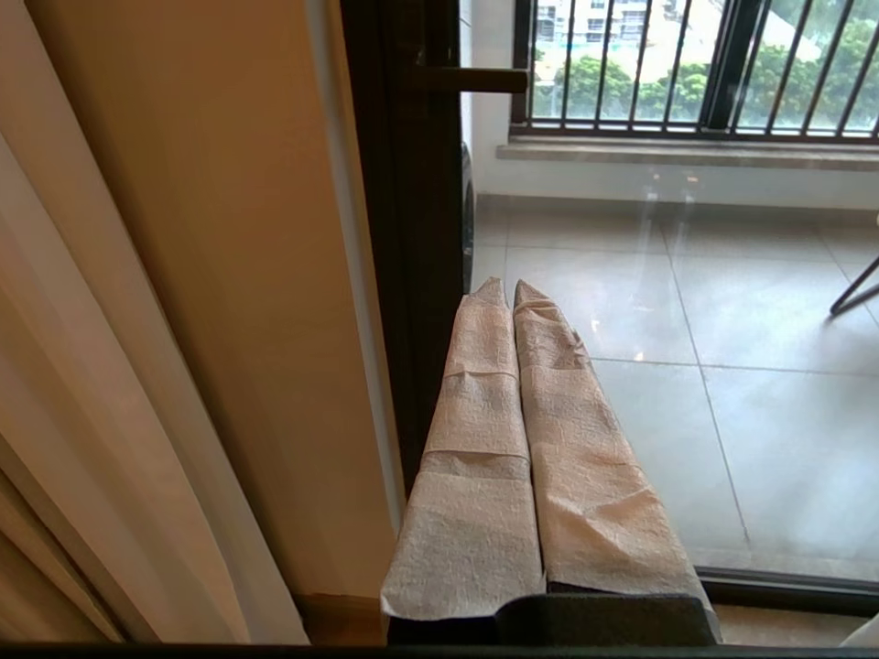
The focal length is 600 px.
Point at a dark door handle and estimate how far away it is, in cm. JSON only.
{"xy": [431, 79], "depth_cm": 47.8}
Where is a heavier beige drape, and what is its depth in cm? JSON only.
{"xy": [65, 527], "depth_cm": 66.9}
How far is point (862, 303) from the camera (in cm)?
163.7
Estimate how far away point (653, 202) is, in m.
1.947
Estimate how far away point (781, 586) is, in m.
1.120
